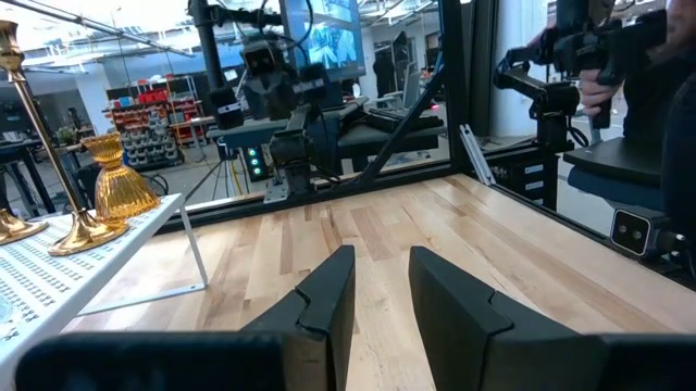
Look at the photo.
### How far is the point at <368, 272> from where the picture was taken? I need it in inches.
19.3

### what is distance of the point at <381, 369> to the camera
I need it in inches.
12.8

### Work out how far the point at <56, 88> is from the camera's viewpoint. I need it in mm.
3545

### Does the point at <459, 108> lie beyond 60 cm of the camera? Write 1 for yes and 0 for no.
1

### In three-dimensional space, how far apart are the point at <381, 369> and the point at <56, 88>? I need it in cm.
460.5

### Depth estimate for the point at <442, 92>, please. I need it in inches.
31.8

